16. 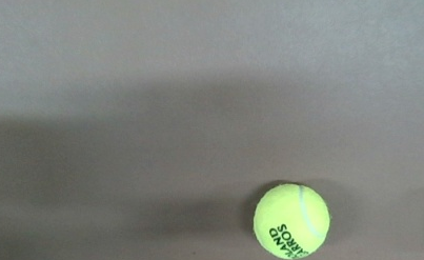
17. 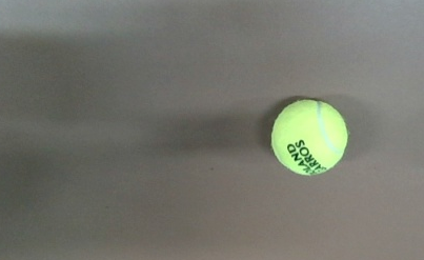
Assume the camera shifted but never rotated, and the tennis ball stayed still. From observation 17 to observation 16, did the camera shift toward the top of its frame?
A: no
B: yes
B: yes

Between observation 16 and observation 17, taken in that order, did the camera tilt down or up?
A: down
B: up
A: down

